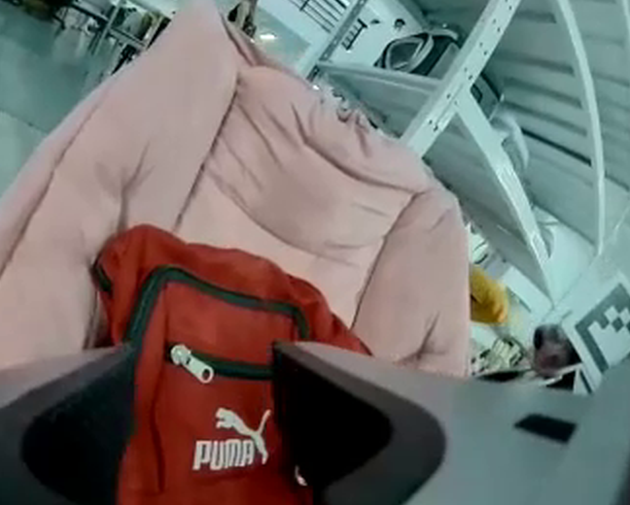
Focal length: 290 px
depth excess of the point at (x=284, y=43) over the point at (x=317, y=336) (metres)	4.421
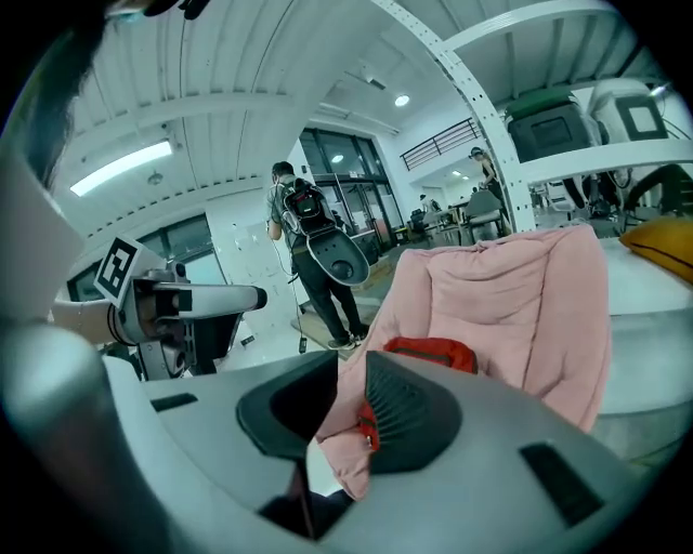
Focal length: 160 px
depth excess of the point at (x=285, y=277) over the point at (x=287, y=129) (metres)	1.008
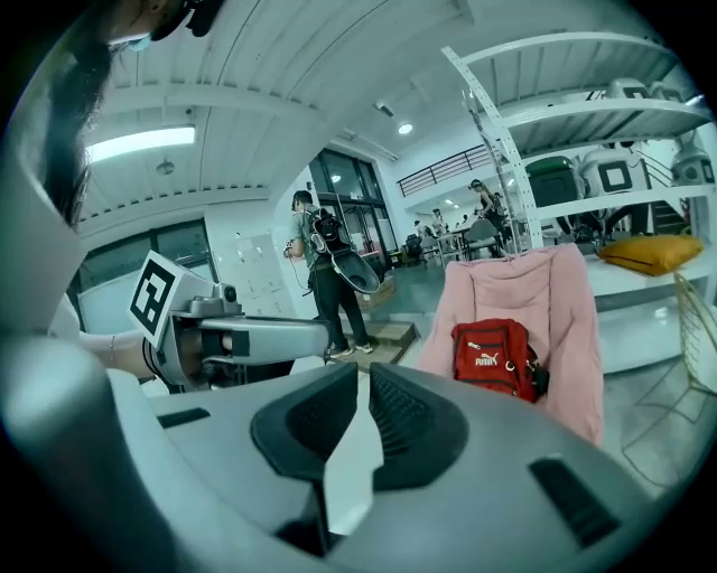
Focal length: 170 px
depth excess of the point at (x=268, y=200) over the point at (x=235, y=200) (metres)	0.431
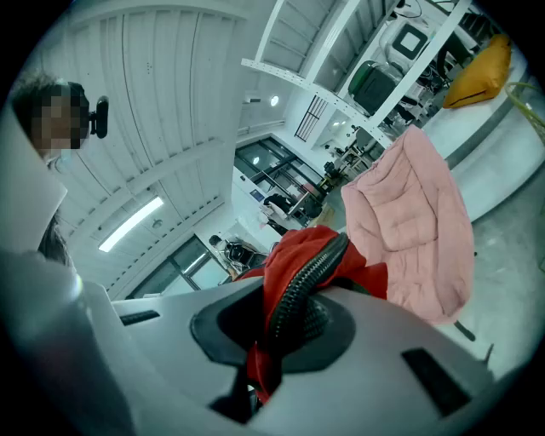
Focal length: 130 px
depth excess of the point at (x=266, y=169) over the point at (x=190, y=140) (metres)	3.268
